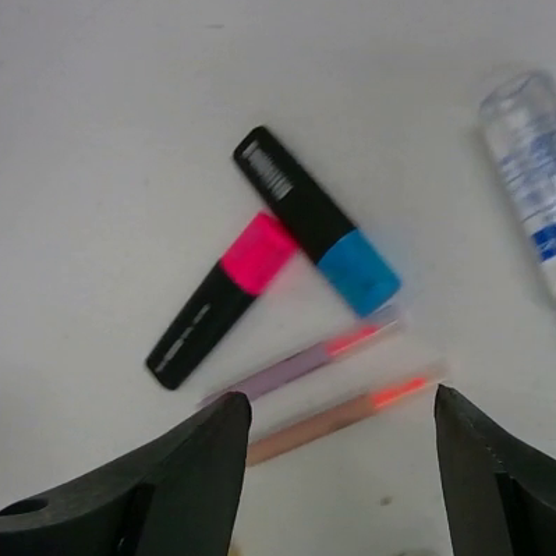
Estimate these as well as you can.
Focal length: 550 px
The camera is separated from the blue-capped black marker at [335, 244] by 24.6 cm.
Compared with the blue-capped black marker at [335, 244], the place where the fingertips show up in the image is lower.
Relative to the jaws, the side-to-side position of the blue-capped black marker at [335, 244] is 0.6 cm to the left.
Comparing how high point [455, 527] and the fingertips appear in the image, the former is lower.
